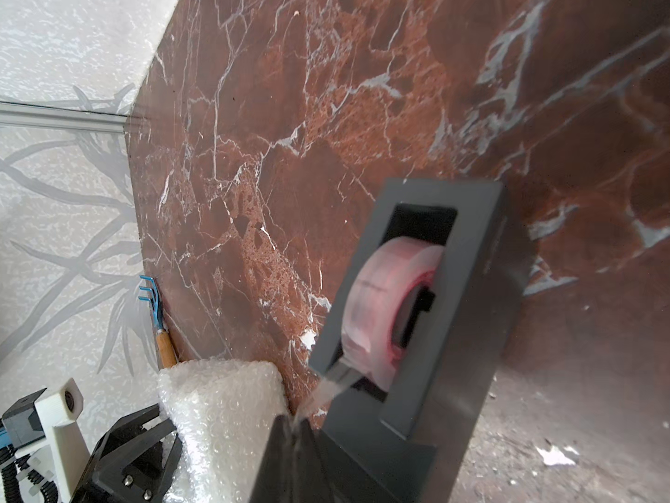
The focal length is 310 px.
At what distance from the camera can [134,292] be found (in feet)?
2.193

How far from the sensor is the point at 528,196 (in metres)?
0.142

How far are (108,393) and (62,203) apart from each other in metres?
0.399

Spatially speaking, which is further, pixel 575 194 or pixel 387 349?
pixel 575 194

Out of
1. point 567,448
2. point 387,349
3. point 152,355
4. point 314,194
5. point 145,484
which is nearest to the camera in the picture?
point 387,349

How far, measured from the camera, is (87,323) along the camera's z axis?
1.980ft

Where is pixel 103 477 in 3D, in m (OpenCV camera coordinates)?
(-0.188, 0.171, 0.228)

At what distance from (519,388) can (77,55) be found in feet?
2.223

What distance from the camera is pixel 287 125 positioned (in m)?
0.241

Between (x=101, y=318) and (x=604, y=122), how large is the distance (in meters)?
0.807

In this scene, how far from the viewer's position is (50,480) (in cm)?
23.5

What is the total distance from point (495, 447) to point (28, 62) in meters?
0.728

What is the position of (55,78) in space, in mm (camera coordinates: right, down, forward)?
(-494, -286, 480)

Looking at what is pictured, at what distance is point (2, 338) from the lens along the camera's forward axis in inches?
19.94

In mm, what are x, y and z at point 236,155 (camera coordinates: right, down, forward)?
(-100, -90, 301)

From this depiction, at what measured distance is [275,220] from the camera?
268 millimetres

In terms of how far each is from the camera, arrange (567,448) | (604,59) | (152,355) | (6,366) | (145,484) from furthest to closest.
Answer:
(152,355), (6,366), (145,484), (567,448), (604,59)

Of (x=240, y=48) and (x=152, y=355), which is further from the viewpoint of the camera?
(x=152, y=355)

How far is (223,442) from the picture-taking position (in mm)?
227

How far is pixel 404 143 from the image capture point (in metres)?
0.177

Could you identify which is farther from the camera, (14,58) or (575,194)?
(14,58)

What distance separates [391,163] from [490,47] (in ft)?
0.207
